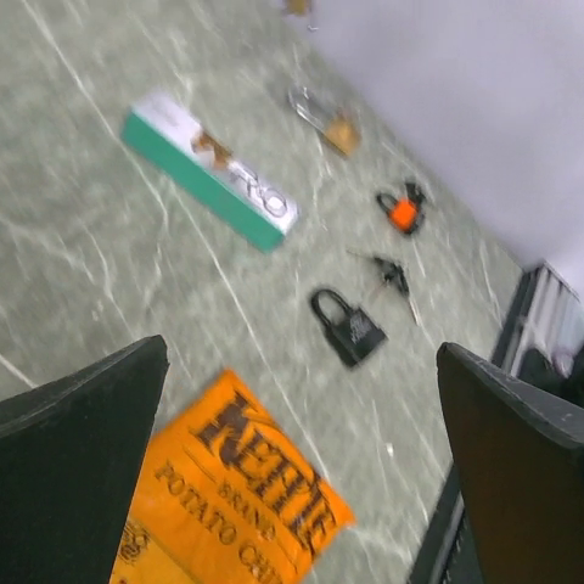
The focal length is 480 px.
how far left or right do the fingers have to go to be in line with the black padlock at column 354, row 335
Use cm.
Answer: right 4 cm
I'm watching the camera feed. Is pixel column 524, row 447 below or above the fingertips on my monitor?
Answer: below
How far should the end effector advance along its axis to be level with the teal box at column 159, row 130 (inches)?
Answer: 13 in
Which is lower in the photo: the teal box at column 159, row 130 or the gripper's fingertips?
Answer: the gripper's fingertips
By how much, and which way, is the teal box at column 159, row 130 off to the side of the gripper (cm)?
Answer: left 15 cm
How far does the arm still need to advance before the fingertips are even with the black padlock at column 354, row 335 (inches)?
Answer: 8 in
